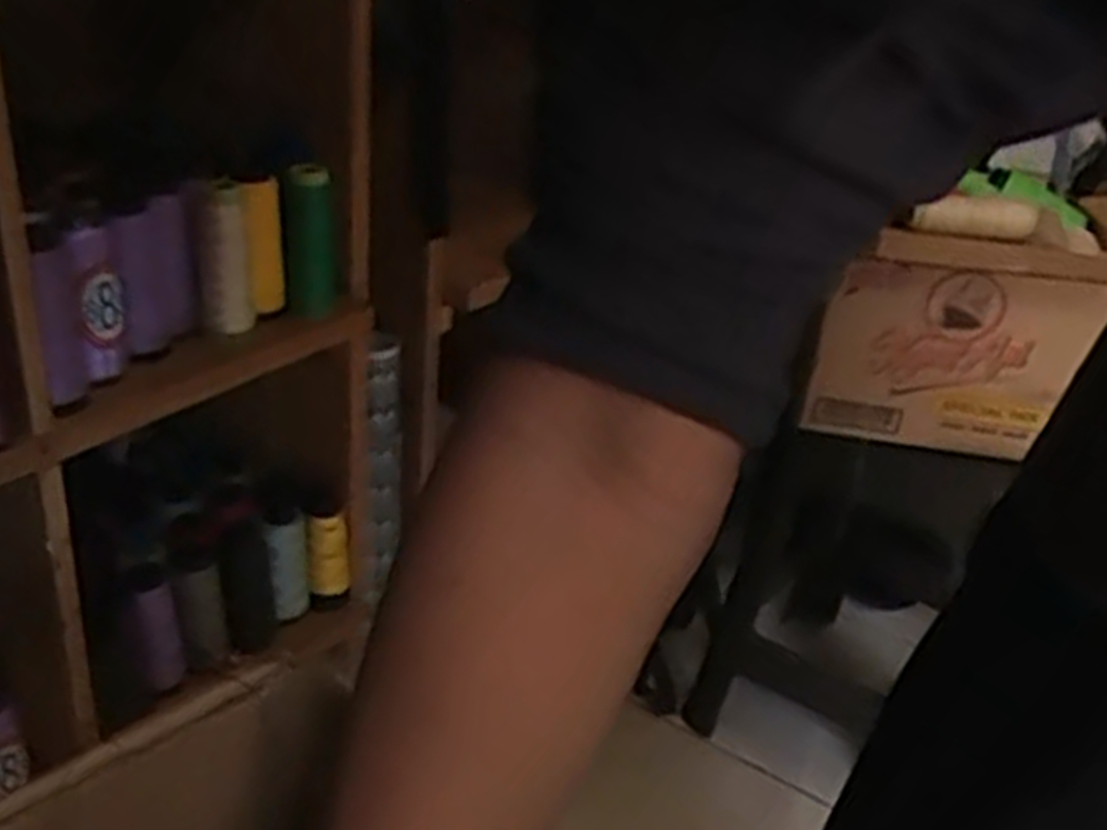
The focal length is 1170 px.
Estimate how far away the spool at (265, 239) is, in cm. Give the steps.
Opposite edges: (259, 179), (273, 314)
Real span ≈ 10.7 cm
Span in pixels = √((273 - 259)² + (314 - 179)²) = 136 px
Depth = focal length × real span / span in pixels = 1170 × 10.7 / 136 = 92.1 cm
